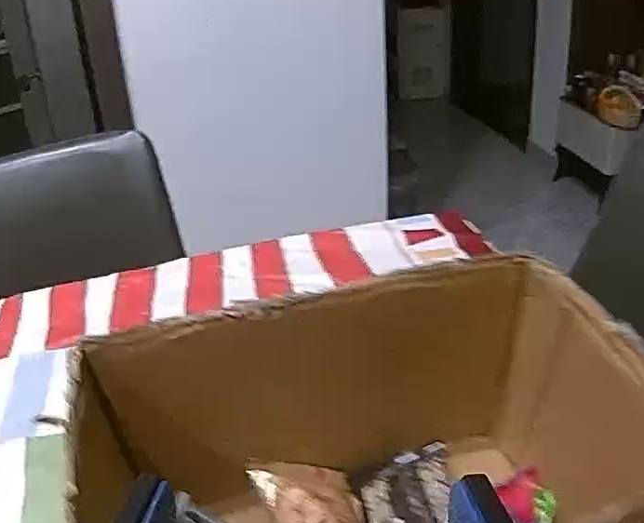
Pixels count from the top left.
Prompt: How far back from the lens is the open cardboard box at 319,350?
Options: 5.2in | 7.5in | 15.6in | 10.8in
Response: 10.8in

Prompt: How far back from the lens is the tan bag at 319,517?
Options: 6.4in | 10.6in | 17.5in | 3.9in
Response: 10.6in

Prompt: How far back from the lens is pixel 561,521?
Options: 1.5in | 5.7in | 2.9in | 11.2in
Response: 11.2in

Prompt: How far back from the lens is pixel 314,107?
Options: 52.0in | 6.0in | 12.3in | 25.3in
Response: 52.0in

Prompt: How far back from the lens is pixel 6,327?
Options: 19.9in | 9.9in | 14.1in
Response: 19.9in

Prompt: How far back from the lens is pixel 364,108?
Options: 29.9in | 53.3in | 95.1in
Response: 53.3in

